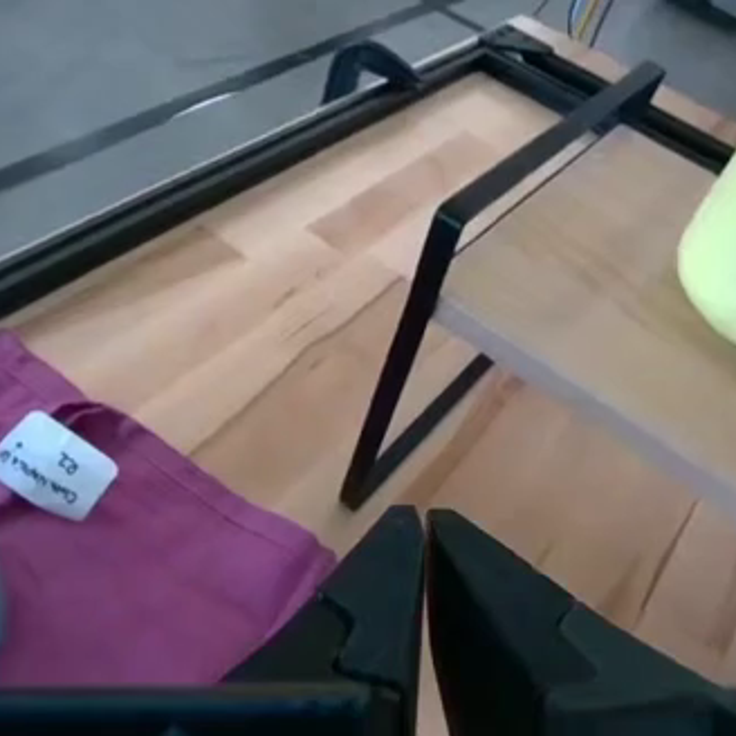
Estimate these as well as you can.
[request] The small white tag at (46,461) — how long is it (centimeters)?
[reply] It's 5.6 centimeters long.
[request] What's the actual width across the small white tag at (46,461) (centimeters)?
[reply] I'd say 3.7 centimeters.
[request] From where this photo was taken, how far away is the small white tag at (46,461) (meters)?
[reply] The depth is 0.349 meters.
